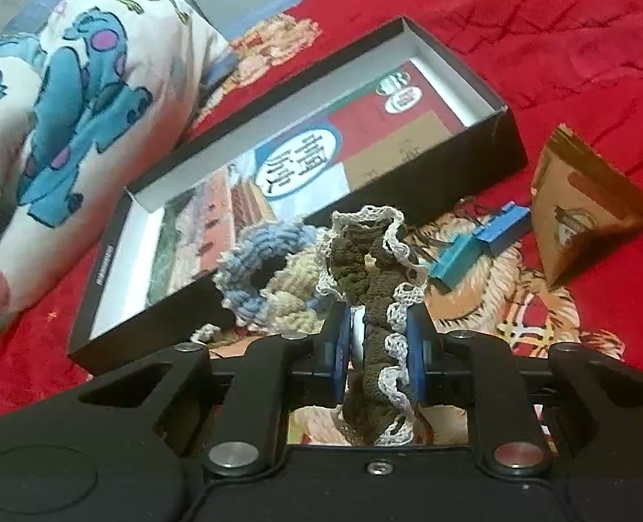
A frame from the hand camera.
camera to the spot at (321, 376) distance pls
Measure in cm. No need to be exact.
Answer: Roughly 9 centimeters.
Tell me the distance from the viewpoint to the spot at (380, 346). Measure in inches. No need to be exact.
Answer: Estimated at 5 inches.
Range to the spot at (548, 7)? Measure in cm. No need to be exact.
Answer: Its depth is about 30 centimeters.
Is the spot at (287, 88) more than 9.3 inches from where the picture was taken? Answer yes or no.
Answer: Yes.
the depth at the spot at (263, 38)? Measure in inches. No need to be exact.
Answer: Its depth is about 29 inches.
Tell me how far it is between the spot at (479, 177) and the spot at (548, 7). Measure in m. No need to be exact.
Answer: Approximately 0.18 meters.
